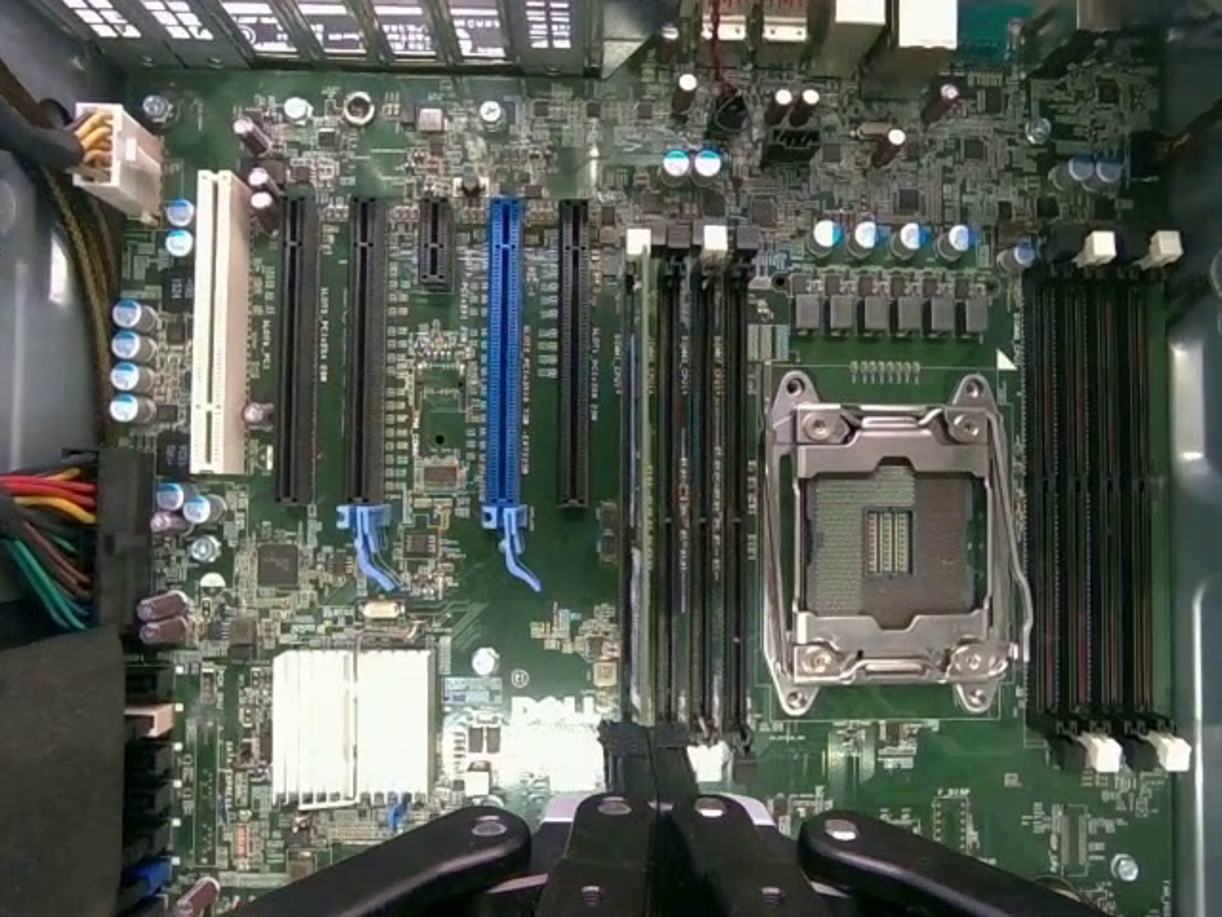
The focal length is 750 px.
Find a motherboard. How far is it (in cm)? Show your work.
Location: (715, 396)
Edge pixels: (160, 480), (1166, 468)
Apparent span = √((1166 − 160)² + (480 − 468)²) = 1006 px
True span ≈ 30.7 cm
Depth = focal length × true span ÷ apparent span = 750 × 30.7 ÷ 1006 = 22.9 cm
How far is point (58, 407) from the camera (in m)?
0.206
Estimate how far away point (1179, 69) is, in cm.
23.3
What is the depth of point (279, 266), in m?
0.217
